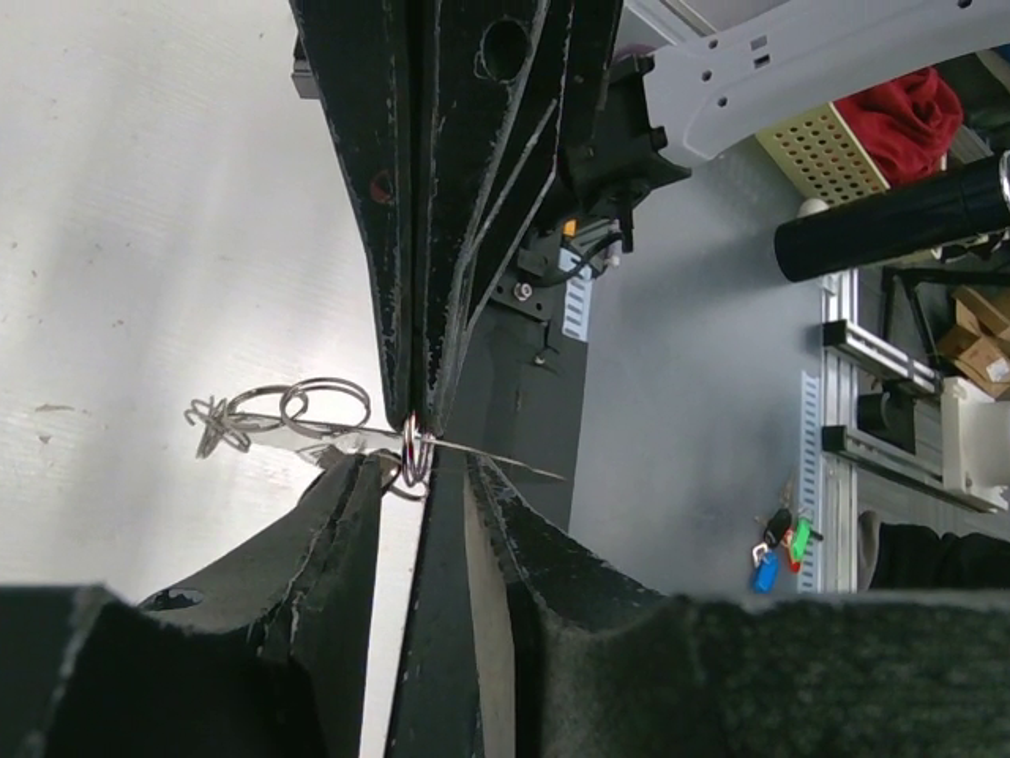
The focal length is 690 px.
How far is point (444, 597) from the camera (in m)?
0.464
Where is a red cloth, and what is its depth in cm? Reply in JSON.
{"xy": [909, 119], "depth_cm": 77.1}
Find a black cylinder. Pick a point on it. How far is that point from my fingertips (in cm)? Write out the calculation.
Where the fingertips would meet: pixel (420, 470), depth ~ 14.9 cm
Black cylinder: pixel (901, 221), depth ~ 66.8 cm
Forward = object depth - fingertip depth = 66.8 - 14.9 = 51.9 cm
Right of the fingertips ~ 46.9 cm
Down from the fingertips ~ -17.9 cm
Straight-line distance = sqrt(forward**2 + right**2 + down**2) = sqrt(51.9**2 + 46.9**2 + (-17.9)**2) = 72.2 cm
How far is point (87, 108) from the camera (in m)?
0.379
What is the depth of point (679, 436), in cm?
62.4
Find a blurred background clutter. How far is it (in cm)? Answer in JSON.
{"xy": [949, 316], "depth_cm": 297.6}
